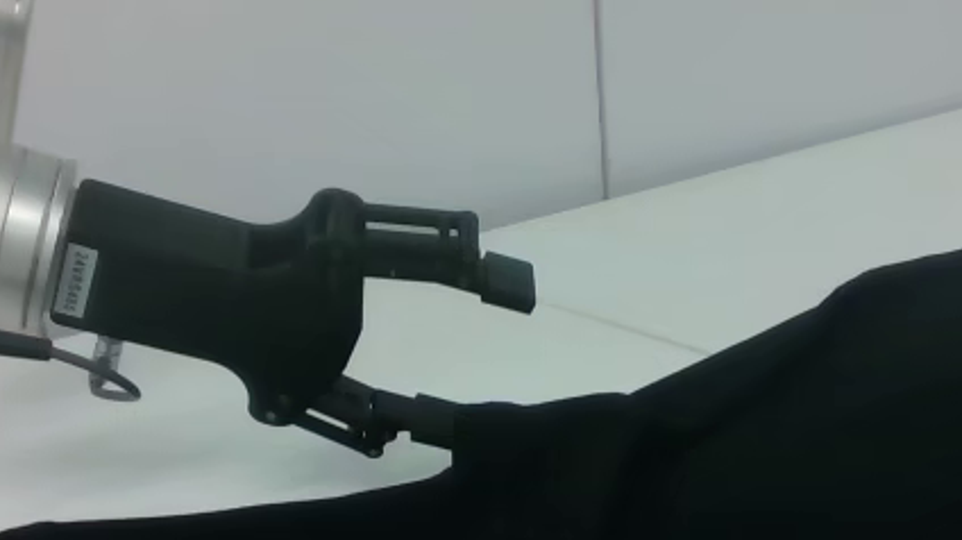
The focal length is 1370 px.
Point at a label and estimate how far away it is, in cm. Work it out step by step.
Position in the image: (76, 282)
Edge pixels: (68, 314), (83, 248)
Size in pixels = √((83 − 68)² + (314 − 248)²) = 68 px
Physical size ≈ 2.2 cm
Depth = focal length × physical size ÷ size in pixels = 1370 × 2.2 ÷ 68 = 44.3 cm
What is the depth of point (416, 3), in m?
0.85
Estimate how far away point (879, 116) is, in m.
1.07
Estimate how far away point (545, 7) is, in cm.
89.9
